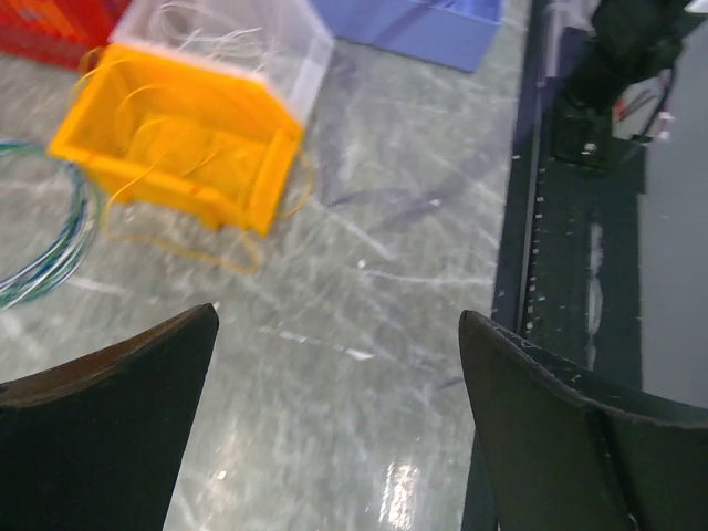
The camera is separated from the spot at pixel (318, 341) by 39.6 centimeters.
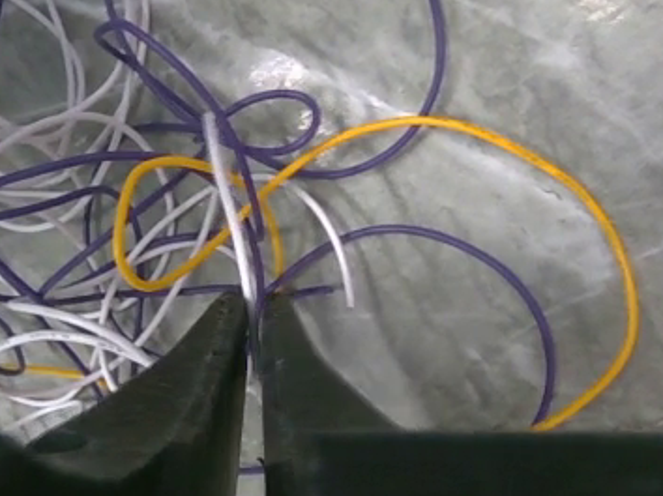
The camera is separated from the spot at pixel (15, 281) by 21.3 centimeters.
